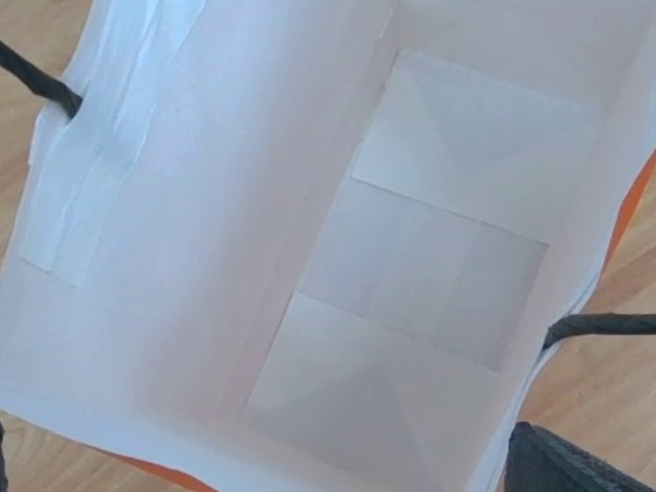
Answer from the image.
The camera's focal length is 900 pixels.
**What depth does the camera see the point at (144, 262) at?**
About 0.250 m.

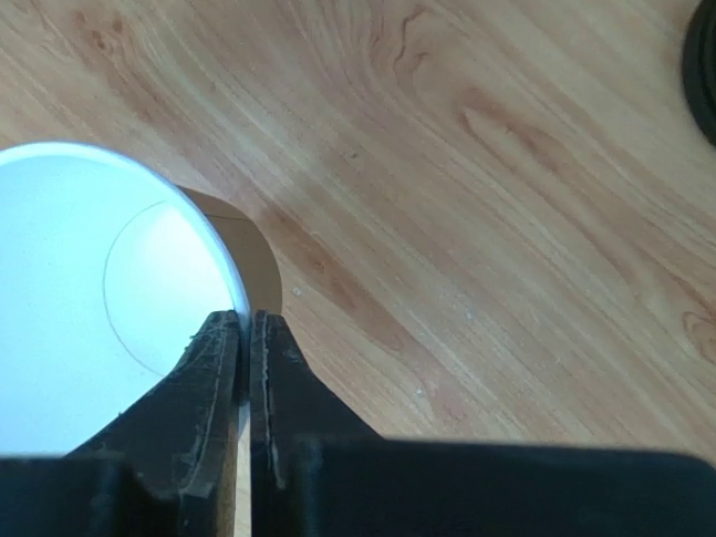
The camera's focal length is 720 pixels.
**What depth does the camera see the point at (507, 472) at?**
About 0.035 m.

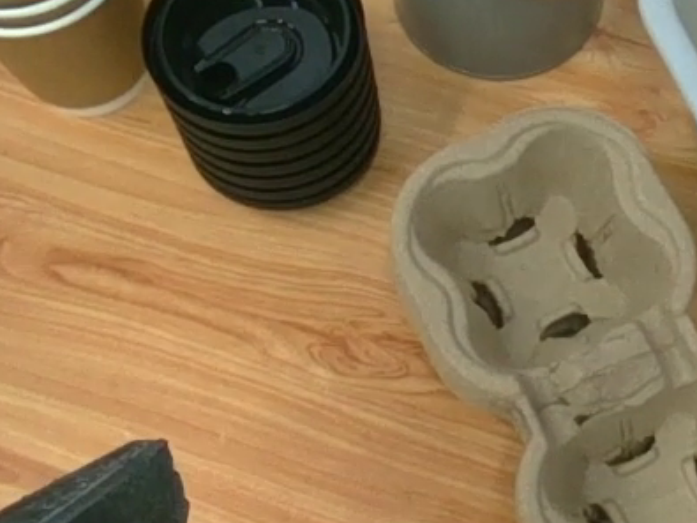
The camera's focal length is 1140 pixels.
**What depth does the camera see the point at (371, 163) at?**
About 0.550 m.

